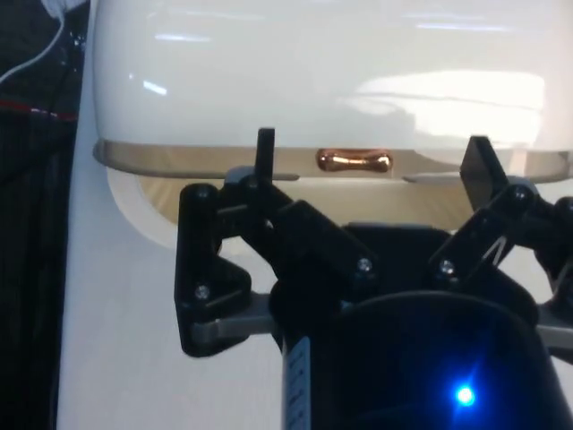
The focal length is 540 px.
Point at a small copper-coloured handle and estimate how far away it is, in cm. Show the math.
Position in the image: (331, 160)
Opposite edges: (316, 160), (391, 161)
Size in the image = √((391 − 316)² + (161 − 160)²) = 75 px
True size ≈ 4.3 cm
Depth = focal length × true size ÷ size in the image = 540 × 4.3 ÷ 75 = 31.0 cm
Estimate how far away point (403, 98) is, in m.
0.307
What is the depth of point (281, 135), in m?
0.306
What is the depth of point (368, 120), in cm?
30.7
